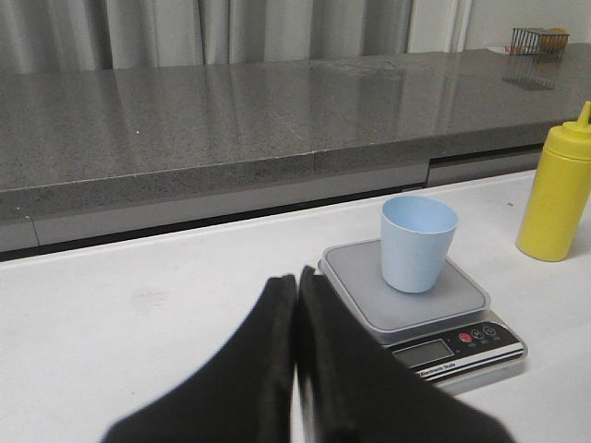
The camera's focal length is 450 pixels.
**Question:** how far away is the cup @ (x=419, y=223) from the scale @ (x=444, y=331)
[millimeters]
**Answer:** 113 mm.

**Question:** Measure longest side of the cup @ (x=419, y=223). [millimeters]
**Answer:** 101 mm.

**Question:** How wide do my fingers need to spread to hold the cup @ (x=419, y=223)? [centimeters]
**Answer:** 6.7 cm.

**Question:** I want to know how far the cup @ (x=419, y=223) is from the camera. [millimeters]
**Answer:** 490 mm.

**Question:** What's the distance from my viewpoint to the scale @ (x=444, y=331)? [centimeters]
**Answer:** 44.9 cm.

